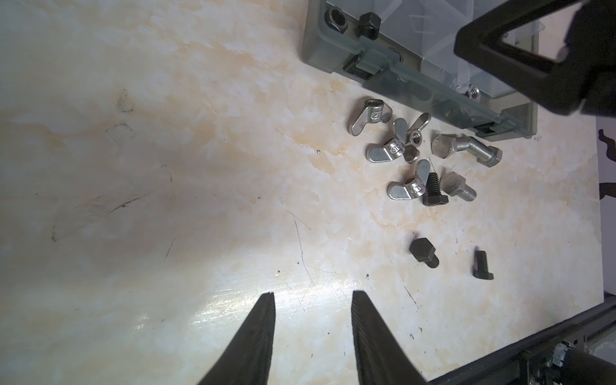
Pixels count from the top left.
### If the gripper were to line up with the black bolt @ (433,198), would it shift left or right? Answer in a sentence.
The lateral correction needed for the black bolt @ (433,198) is to the right.

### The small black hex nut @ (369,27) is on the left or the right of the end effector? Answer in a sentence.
Compared with the jaws, the small black hex nut @ (369,27) is off to the right.

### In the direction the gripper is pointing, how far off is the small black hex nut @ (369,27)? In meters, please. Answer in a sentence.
Ignoring sideways offset, the small black hex nut @ (369,27) is ahead of the fingertips along the tool axis by 0.179 m.

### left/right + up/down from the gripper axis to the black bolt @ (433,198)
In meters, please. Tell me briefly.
Move 0.134 m right and 0.028 m down.

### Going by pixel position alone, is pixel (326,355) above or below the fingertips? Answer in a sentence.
In the picture, pixel (326,355) is below the fingertips.

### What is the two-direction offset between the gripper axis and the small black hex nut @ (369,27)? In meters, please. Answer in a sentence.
It's 0.056 m right and 0.121 m up in the gripper's frame.

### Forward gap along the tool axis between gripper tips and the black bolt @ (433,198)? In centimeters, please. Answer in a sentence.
The forward distance from the fingertips along the gripper's axis to the black bolt @ (433,198) is 13.9 cm.

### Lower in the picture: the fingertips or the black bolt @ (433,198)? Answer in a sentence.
The fingertips are lower in the picture.

